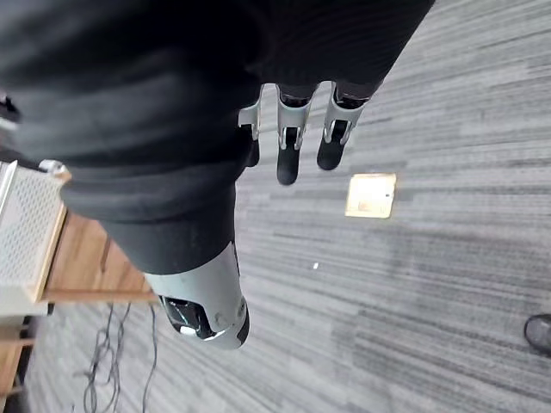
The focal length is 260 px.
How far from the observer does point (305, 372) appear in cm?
65.2

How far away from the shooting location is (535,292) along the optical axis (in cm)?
42.8

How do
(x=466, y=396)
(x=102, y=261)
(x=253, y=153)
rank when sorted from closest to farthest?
(x=253, y=153) < (x=466, y=396) < (x=102, y=261)

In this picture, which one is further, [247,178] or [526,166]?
[247,178]

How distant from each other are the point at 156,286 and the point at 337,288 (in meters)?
0.632

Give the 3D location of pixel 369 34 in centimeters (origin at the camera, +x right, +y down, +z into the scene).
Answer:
(2.2, -4.0, 5.7)

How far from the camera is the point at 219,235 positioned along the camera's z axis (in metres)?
0.066

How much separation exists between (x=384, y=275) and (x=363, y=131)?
0.387 m

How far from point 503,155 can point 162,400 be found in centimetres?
129.5

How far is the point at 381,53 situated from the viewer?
65 millimetres

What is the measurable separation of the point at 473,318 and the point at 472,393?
0.127m

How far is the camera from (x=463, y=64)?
58.3cm

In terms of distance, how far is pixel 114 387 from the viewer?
4.110 feet

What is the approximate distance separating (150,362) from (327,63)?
1346 millimetres

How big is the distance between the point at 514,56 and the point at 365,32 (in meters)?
0.731

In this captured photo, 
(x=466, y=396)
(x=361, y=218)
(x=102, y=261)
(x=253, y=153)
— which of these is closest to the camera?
(x=253, y=153)

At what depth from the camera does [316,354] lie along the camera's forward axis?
0.643 m

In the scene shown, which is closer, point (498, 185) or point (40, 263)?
point (498, 185)

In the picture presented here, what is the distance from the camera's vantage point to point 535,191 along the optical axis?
1.508 feet

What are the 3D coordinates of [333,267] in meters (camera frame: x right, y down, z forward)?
(0.167, 0.132, 0.670)

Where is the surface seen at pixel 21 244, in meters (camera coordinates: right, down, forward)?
(-0.756, 0.088, 0.787)

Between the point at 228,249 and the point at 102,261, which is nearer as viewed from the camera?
the point at 228,249

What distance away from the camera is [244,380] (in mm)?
772
